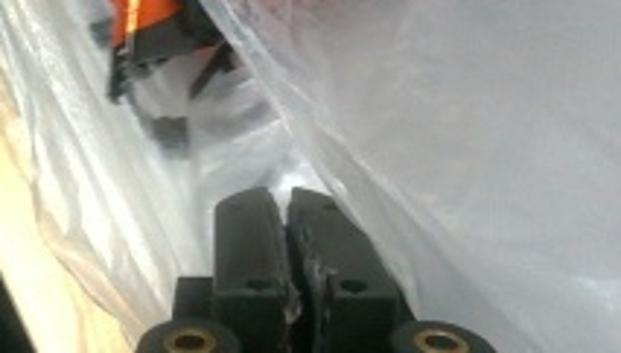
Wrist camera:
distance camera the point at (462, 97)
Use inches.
around 6.3 in

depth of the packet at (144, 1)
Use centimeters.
around 12.7 cm

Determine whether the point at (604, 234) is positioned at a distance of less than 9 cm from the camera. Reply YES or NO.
NO

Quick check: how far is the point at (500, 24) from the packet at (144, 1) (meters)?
around 0.092 m

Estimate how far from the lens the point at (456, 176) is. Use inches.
around 5.9 in

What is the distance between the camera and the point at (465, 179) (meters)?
around 0.150 m

